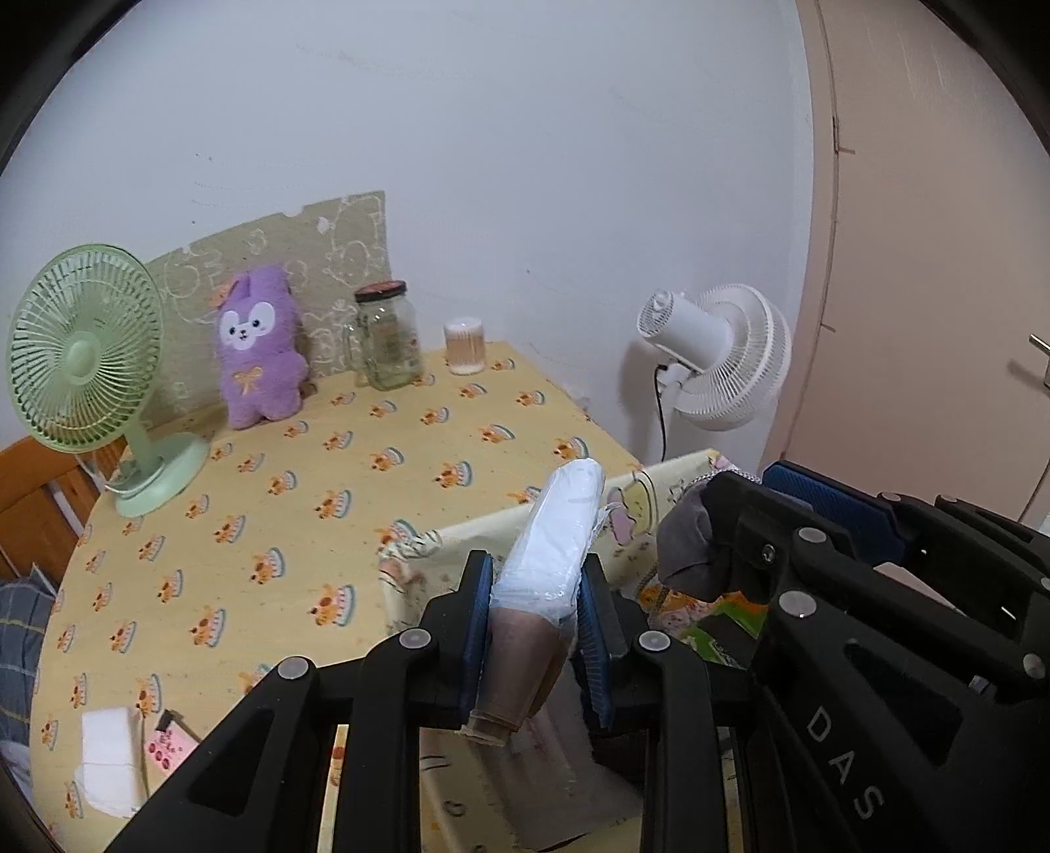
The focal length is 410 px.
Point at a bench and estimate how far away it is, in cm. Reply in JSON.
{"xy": [407, 460], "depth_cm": 38.7}
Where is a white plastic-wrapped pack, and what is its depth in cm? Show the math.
Location: (558, 545)
Opposite edges: (490, 591), (575, 609)
Apparent span = sqrt((575 - 490)**2 + (609 - 591)**2) = 87 px
Actual span ~ 2.3 cm
Depth = focal length * actual span / apparent span = 410 * 2.3 / 87 = 10.8 cm
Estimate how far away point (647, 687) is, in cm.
6.6
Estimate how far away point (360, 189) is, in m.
0.449
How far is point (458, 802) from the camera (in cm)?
8.4
